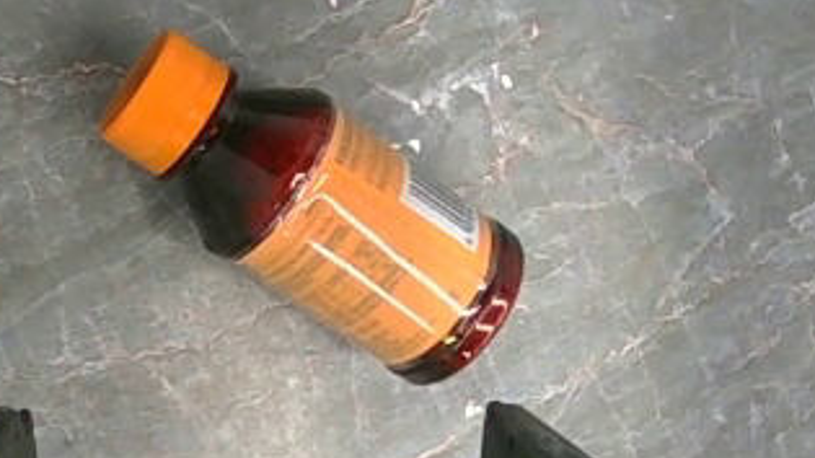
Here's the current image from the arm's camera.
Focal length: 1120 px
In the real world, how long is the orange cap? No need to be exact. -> Approximately 27 millimetres.
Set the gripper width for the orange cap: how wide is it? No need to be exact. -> Just about 19 millimetres.
